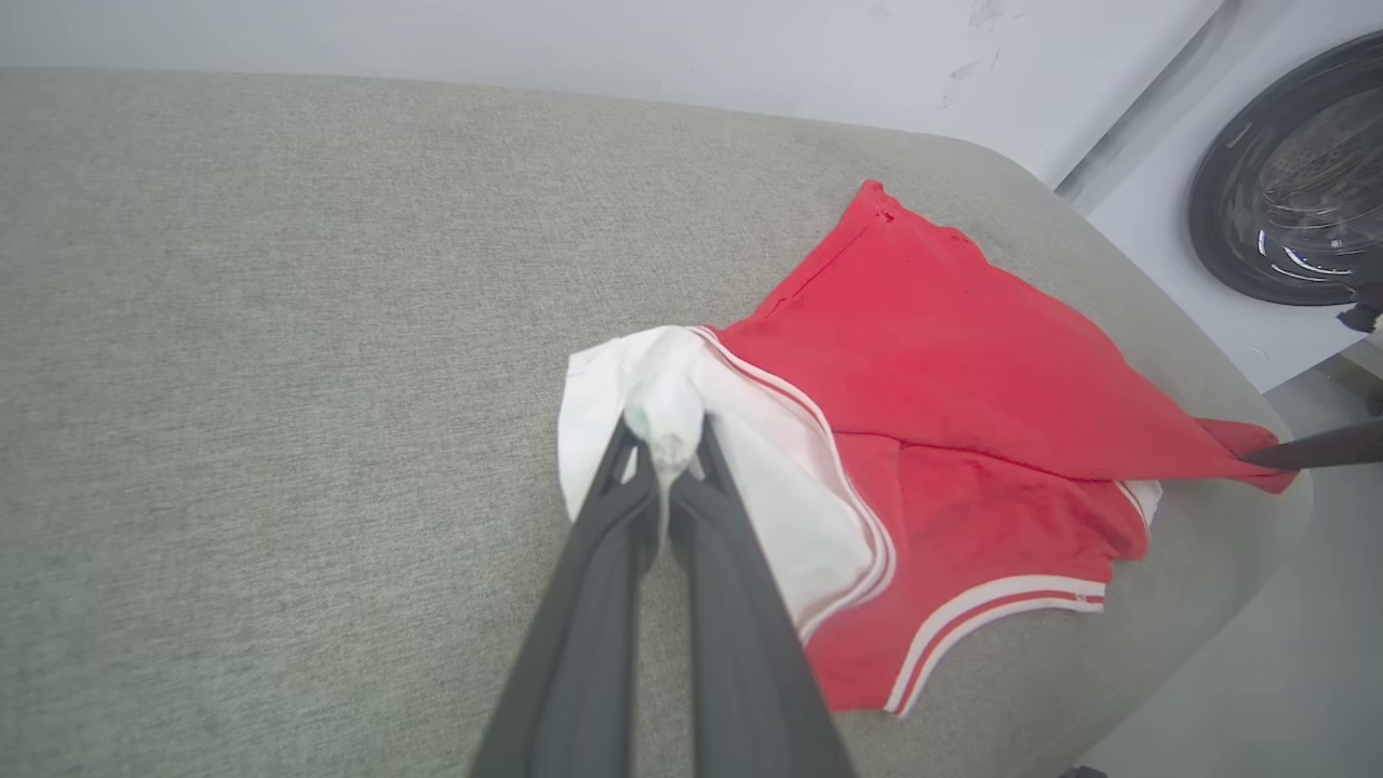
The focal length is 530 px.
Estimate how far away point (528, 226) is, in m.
0.29
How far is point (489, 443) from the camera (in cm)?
20.6
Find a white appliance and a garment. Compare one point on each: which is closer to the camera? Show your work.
White appliance: at (1126, 187), depth ≈ 106.7 cm
Garment: at (1006, 436), depth ≈ 28.1 cm
Depths: 28.1 < 106.7
Answer: garment
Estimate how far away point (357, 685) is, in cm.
15.4
